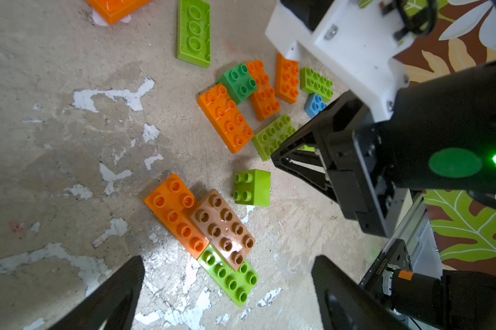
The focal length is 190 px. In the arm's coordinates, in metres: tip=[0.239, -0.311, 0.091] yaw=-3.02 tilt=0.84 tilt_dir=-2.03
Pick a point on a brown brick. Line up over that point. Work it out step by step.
Brown brick: at (222, 228)
Going straight down, the gripper lands at: (187, 243)
Gap right in the image ≈ 0.027 m
Gap up in the image ≈ 0.010 m
Image right, in the arm's axes = (cos(yaw), sin(yaw)) = (cos(-3.02), sin(-3.02)) = (-0.993, -0.121)
Image up, in the arm's axes = (-sin(yaw), cos(yaw)) = (0.121, -0.993)
Move = gap right × image right + gap up × image up = 0.027 × (-0.993, -0.121) + 0.010 × (0.121, -0.993) = (-0.026, -0.013) m
Target = tip + move = (0.239, -0.311) + (-0.026, -0.013) = (0.213, -0.324) m
Length of the move = √((-0.026)² + (-0.013)²) = 0.029 m
Lined up before the move (within 0.02 m)? 0.029 ≥ 0.02, so no
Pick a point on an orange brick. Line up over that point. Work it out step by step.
Orange brick: at (174, 211)
Going straight down, the gripper lands at: (187, 243)
Gap right in the image ≈ -0.013 m
Gap up in the image ≈ 0.024 m
Image right, in the arm's axes = (cos(yaw), sin(yaw)) = (cos(-3.02), sin(-3.02)) = (-0.993, -0.121)
Image up, in the arm's axes = (-sin(yaw), cos(yaw)) = (0.121, -0.993)
Move = gap right × image right + gap up × image up = -0.013 × (-0.993, -0.121) + 0.024 × (0.121, -0.993) = (0.016, -0.022) m
Target = tip + move = (0.239, -0.311) + (0.016, -0.022) = (0.255, -0.333) m
Length of the move = √(0.016² + (-0.022)²) = 0.027 m
Lined up before the move (within 0.02 m)? 0.027 ≥ 0.02, so no
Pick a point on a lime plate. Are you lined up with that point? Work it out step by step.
Lime plate: at (230, 278)
Going straight down, the gripper lands at: (187, 243)
Gap right in the image ≈ 0.041 m
Gap up in the image ≈ -0.033 m
Image right, in the arm's axes = (cos(yaw), sin(yaw)) = (cos(-3.02), sin(-3.02)) = (-0.993, -0.121)
Image up, in the arm's axes = (-sin(yaw), cos(yaw)) = (0.121, -0.993)
Move = gap right × image right + gap up × image up = 0.041 × (-0.993, -0.121) + (-0.033) × (0.121, -0.993) = (-0.045, 0.028) m
Target = tip + move = (0.239, -0.311) + (-0.045, 0.028) = (0.194, -0.283) m
Length of the move = √((-0.045)² + 0.028²) = 0.053 m
Lined up (within 0.02 m)? 0.053 ≥ 0.02, so no
